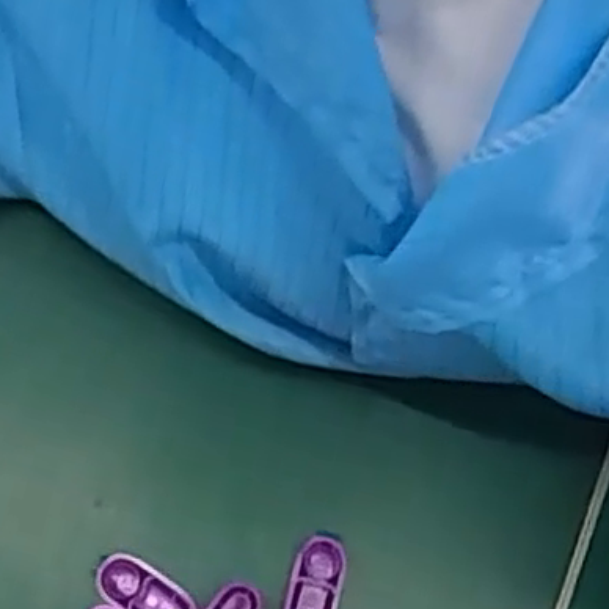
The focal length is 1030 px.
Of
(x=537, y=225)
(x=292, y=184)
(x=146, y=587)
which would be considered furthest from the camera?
(x=146, y=587)

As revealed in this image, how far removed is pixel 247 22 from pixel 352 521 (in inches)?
6.51

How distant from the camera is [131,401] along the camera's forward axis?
1.131 feet

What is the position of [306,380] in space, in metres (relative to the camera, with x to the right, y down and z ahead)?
(0.001, 0.026, 0.348)

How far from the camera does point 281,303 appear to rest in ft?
0.969

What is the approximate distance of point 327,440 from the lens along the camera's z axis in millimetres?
342

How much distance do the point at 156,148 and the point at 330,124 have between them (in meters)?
0.045

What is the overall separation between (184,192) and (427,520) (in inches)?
5.42

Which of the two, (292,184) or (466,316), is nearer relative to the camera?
(466,316)

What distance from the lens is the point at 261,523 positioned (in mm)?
335

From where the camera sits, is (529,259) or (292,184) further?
(292,184)

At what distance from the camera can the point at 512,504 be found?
33.4cm

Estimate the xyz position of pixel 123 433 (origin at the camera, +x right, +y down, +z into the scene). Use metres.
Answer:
(-0.061, 0.044, 0.343)

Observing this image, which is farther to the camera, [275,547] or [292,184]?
[275,547]

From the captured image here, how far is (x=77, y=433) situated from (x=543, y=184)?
0.610 feet

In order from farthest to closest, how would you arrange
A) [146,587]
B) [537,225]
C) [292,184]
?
[146,587] > [292,184] > [537,225]

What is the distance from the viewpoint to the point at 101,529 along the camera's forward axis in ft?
1.092

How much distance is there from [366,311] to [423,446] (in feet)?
0.216

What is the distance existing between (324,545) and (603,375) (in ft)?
0.357

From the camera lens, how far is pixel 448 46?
0.251 metres

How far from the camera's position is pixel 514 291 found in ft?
0.809

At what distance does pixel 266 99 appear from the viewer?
0.863ft

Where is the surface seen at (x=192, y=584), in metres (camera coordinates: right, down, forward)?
(-0.036, 0.090, 0.328)
